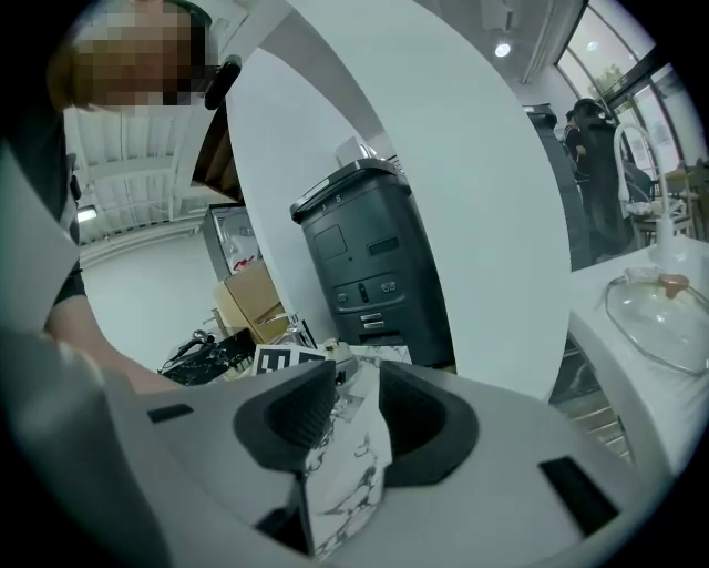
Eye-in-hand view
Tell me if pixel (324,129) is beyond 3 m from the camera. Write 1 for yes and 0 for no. 0
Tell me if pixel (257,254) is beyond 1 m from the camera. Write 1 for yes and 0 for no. 1
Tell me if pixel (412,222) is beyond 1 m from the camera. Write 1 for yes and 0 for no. 0
